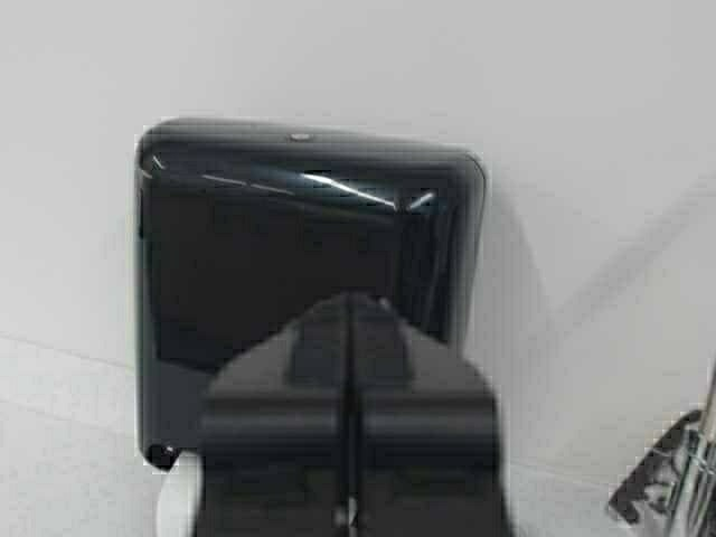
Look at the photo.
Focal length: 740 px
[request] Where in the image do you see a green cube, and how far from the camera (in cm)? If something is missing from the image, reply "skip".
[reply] skip
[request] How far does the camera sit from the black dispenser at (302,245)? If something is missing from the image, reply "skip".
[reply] 59.8cm.
